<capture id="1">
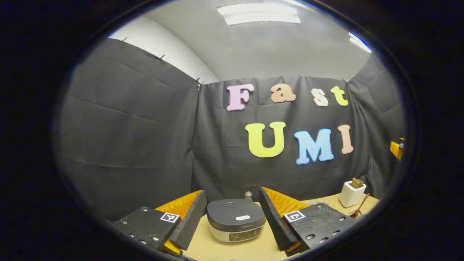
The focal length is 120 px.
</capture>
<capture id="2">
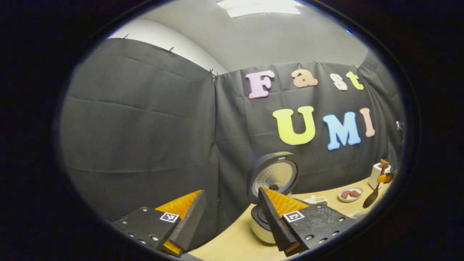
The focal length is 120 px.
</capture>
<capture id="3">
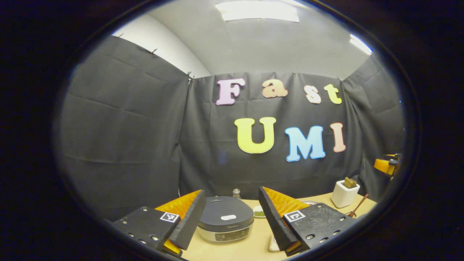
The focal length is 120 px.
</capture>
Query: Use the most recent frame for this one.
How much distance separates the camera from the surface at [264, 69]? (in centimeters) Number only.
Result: 251
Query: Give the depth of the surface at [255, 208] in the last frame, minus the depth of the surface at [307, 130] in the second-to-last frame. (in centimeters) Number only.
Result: -13
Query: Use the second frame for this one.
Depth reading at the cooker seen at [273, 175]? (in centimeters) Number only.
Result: 40
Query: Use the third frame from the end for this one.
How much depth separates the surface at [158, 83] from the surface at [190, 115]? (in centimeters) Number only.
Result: 36
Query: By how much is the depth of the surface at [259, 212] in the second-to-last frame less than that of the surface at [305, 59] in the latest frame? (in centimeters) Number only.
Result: 137
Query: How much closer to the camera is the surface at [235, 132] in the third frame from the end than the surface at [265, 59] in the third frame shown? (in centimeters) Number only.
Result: 109
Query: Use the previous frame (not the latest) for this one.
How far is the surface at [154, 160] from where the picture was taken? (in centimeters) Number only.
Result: 55
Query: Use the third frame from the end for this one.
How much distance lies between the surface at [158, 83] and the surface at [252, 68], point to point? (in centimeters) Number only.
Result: 246
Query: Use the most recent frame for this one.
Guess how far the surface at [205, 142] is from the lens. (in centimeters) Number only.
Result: 99
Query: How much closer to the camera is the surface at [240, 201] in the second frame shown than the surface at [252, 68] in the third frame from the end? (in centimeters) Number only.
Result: 165
